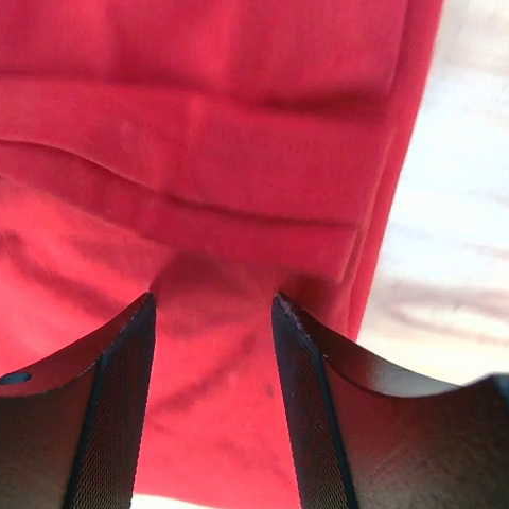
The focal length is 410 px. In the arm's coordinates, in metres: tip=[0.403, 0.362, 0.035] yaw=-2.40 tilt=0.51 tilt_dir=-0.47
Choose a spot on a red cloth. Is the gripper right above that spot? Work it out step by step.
Red cloth: at (204, 153)
Where the gripper would land: (214, 308)
Offset right in the picture ≈ -0.001 m
Offset up in the picture ≈ 0.057 m
Picture right, in the arm's axes = (cos(yaw), sin(yaw)) = (cos(-2.40), sin(-2.40)) = (-0.737, -0.675)
Picture up, in the arm's axes = (-sin(yaw), cos(yaw)) = (0.675, -0.737)
Move = offset right · picture right + offset up · picture up = -0.001 · (-0.737, -0.675) + 0.057 · (0.675, -0.737) = (0.039, -0.041) m
Goal = tip + move = (0.403, 0.362) + (0.039, -0.041) = (0.442, 0.321) m
Length of the move = √(0.039² + (-0.041)²) = 0.057 m
Lined up (within 0.02 m)? 0.057 ≥ 0.02, so no
